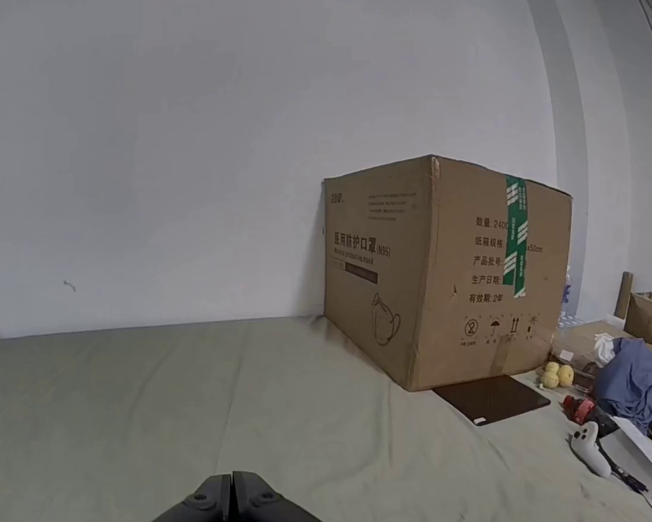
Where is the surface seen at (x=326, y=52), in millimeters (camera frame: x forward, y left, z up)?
(1139, -48, 780)

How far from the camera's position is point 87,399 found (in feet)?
1.730

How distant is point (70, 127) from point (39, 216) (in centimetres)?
32.9

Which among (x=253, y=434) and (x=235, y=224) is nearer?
(x=253, y=434)

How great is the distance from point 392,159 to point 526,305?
0.739 metres

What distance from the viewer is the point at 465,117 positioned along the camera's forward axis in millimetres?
1388

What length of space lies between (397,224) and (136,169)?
0.824m

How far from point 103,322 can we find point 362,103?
123.9 centimetres

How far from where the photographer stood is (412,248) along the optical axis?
2.378 feet

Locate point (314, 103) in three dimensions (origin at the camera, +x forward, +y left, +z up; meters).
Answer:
(1.155, 0.014, 0.568)

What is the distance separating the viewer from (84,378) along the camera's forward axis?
611mm

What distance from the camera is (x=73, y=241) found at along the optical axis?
3.003 ft

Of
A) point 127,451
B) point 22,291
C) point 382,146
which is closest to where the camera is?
point 127,451

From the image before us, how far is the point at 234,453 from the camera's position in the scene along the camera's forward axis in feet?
1.460

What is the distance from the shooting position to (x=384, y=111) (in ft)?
4.099

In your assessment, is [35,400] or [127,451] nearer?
[127,451]

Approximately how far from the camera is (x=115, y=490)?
316 mm

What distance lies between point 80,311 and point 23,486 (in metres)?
0.819

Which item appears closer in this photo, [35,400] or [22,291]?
[35,400]

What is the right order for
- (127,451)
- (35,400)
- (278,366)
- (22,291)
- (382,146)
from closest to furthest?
(127,451) → (35,400) → (278,366) → (22,291) → (382,146)

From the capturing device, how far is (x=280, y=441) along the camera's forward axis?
0.494 meters

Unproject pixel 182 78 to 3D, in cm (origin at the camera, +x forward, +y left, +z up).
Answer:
(98.6, 43.4, 64.5)

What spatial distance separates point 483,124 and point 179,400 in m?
1.628
